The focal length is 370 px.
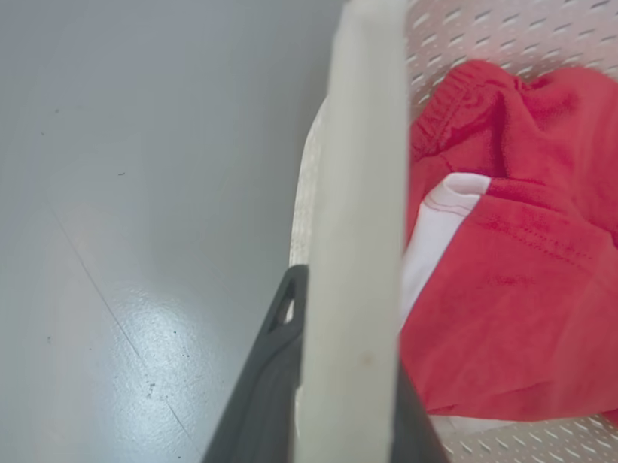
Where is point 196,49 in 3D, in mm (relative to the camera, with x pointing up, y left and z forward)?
(100, 62, 199)

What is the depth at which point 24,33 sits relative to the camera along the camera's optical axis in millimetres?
186

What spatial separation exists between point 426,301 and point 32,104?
0.22 meters

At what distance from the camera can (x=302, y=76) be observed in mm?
204

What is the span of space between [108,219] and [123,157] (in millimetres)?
34

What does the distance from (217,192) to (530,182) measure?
6.01 inches

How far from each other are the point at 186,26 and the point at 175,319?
158 millimetres

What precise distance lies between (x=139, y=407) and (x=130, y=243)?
8.5 cm

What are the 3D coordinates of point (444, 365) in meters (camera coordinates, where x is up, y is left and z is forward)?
(-0.057, -0.057, 0.155)

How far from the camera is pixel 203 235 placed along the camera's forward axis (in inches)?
7.87

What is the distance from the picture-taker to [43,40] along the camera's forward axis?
188mm

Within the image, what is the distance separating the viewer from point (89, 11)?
0.624 ft

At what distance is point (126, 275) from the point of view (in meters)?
0.19

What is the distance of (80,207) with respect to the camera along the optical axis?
19.1 centimetres

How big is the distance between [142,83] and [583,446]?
0.30 meters

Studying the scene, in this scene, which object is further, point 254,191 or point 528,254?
point 254,191

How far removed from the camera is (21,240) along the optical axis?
18.4 centimetres

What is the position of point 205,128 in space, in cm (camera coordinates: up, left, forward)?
(5.7, 5.7, 20.2)

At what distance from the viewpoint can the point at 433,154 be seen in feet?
0.54
